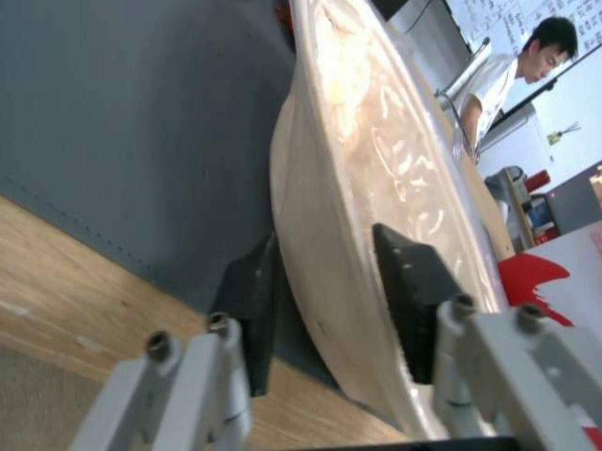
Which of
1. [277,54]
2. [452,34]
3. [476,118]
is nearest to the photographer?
[277,54]

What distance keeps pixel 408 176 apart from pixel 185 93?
123 mm

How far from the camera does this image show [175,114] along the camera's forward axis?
13.4 centimetres

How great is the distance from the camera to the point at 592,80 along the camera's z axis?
248.3cm

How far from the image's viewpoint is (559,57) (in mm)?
1587

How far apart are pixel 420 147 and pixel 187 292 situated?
0.447 feet

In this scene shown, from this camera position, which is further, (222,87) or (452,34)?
(452,34)

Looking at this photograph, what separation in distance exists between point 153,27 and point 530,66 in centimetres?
212.4

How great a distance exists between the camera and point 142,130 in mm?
120

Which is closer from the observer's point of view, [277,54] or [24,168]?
[24,168]

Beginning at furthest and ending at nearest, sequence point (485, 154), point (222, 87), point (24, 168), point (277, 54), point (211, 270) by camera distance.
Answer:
point (485, 154)
point (277, 54)
point (222, 87)
point (211, 270)
point (24, 168)

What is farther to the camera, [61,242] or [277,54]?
[277,54]

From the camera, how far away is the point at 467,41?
93.82 inches

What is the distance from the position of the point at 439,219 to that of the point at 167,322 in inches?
5.89

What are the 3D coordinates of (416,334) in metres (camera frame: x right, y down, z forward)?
(0.032, 0.022, 0.084)

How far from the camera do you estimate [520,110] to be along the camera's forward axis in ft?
9.032

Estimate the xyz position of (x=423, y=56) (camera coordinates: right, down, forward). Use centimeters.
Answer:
(105.6, -109.4, 258.2)

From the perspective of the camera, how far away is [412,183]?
0.578 ft

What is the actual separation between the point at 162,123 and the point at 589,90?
354.5cm

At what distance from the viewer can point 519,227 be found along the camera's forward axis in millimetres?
1479

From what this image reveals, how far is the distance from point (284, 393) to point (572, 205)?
67.69 inches

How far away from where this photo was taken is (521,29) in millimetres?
2283

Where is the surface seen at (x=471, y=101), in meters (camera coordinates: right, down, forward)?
(0.978, -0.539, 1.725)
